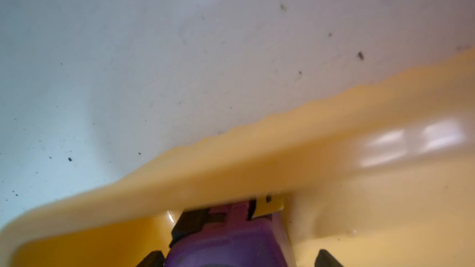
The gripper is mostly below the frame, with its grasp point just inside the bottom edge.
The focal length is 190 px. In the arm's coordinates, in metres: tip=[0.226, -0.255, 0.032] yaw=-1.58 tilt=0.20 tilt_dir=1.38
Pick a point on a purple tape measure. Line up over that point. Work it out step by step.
Purple tape measure: pixel (230, 266)
Going straight down, the gripper lands at: (240, 259)
Gap right in the picture ≈ -0.001 m
Gap up in the picture ≈ 0.014 m, after correcting for the viewing angle (in raw pixels, the point is below the landing spot)
Picture right, in the arm's axes = (cos(yaw), sin(yaw)) = (cos(-1.58), sin(-1.58)) = (-0.009, -1.000)
Picture up, in the arm's axes = (-sin(yaw), cos(yaw)) = (1.000, -0.009)
Move = gap right * picture right + gap up * picture up = -0.001 * (-0.009, -1.000) + 0.014 * (1.000, -0.009) = (0.014, 0.001) m
New position = tip + move = (0.226, -0.255) + (0.014, 0.001) = (0.240, -0.254) m
Length of the move = sqrt(0.014^2 + 0.001^2) = 0.014 m
Lined up already (within 0.02 m)? 0.014 < 0.02, so yes
